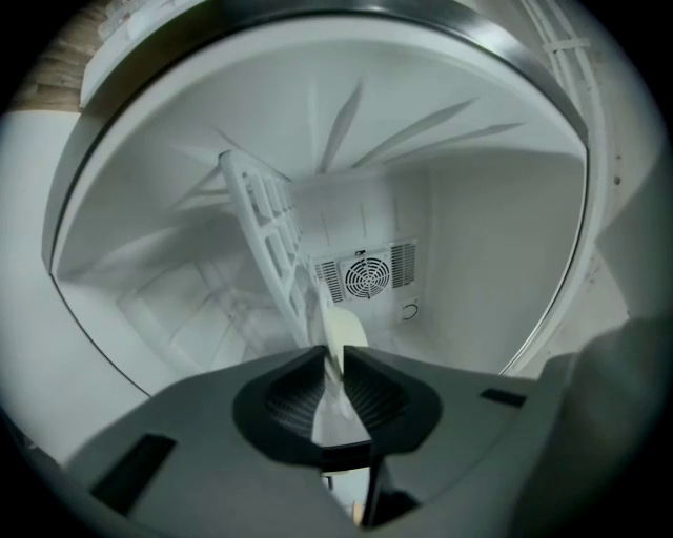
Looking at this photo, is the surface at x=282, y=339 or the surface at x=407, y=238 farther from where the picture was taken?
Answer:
surface at x=282, y=339
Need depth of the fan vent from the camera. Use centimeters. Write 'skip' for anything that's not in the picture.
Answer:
27
